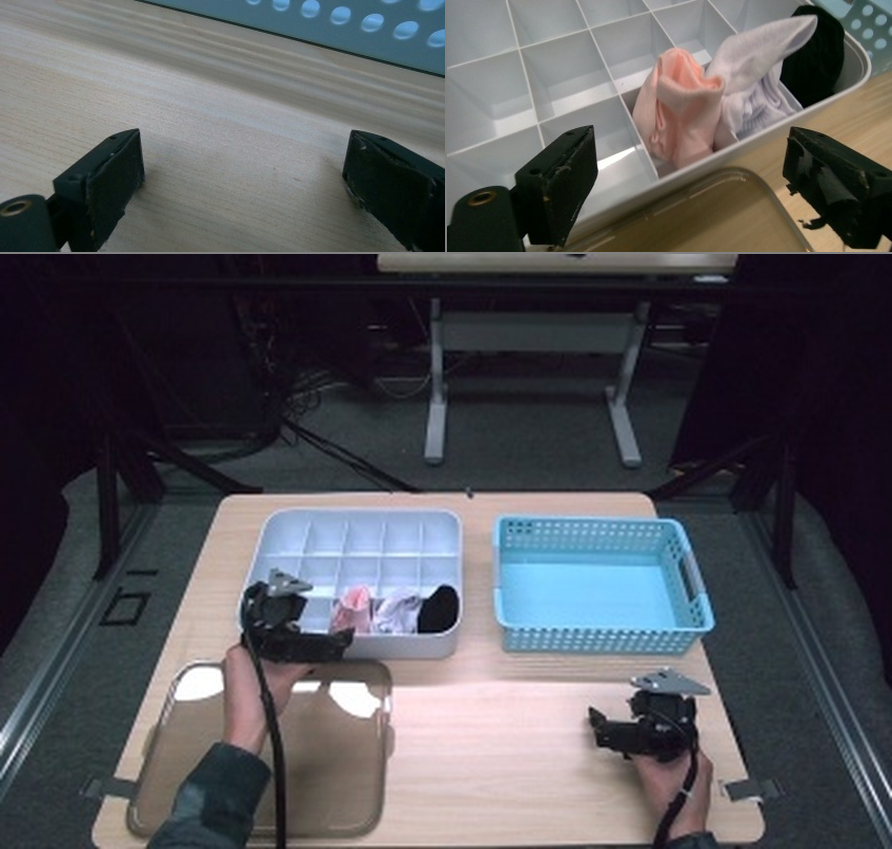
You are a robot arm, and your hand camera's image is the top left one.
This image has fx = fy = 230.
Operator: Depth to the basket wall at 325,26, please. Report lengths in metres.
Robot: 0.120 m
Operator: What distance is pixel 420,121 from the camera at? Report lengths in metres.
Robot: 0.111 m
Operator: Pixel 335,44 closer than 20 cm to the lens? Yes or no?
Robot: Yes
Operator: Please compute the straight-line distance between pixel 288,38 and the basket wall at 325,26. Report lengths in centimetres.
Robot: 2.3 cm
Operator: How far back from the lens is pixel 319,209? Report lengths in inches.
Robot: 3.7 in
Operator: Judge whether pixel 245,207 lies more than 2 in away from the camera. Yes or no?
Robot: Yes
